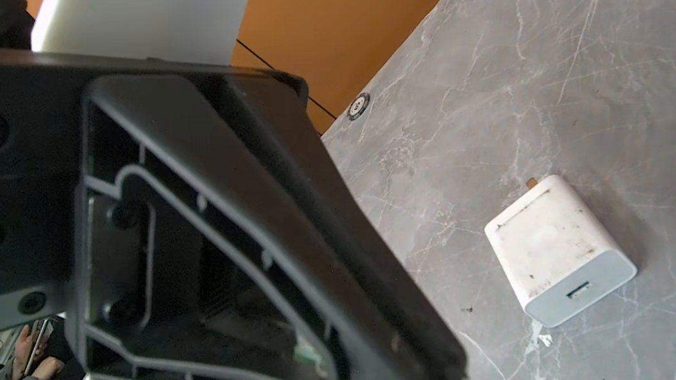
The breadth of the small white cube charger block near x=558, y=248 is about 0.054 m.
